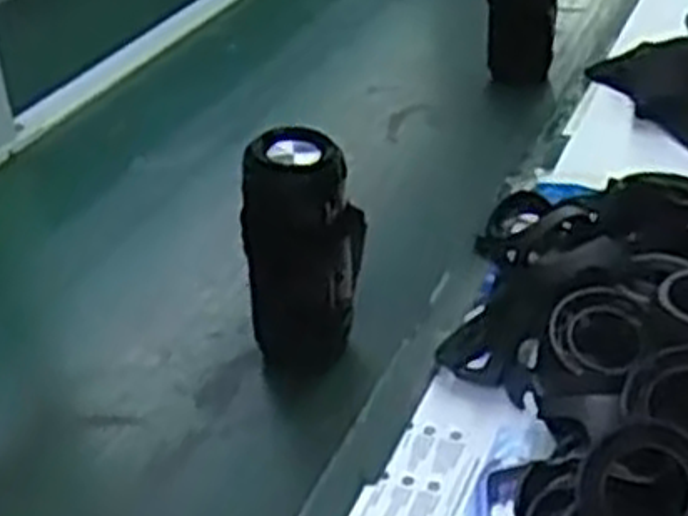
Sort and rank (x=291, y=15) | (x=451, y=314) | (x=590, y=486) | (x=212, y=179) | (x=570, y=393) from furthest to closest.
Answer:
(x=291, y=15), (x=212, y=179), (x=451, y=314), (x=570, y=393), (x=590, y=486)

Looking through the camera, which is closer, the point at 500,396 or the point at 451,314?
the point at 500,396

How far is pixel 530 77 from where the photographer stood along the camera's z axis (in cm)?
119.9

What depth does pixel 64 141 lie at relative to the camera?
3.865ft

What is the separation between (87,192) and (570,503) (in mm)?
697

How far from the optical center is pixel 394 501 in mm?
644

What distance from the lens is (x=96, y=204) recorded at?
1114 mm

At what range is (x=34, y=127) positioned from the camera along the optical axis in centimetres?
120.9

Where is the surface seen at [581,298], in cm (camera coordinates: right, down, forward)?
(13.4, 2.3, 66.4)

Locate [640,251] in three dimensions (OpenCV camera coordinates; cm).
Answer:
(17.9, -0.4, 71.1)

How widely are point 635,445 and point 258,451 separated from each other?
0.303 meters

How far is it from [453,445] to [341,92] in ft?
1.660

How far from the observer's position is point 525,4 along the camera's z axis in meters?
1.136

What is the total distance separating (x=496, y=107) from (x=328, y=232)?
511mm

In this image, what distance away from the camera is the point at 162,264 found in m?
0.945

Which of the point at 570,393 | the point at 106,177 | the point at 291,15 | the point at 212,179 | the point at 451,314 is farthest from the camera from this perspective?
the point at 291,15

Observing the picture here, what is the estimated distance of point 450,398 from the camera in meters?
0.713

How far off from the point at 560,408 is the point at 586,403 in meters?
0.014

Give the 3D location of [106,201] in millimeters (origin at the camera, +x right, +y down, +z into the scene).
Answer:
(-221, -53, 1113)

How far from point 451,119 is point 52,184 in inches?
15.51

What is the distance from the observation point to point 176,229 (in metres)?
0.977

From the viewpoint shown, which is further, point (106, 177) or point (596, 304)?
point (106, 177)

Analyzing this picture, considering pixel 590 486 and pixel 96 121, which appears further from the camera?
pixel 96 121
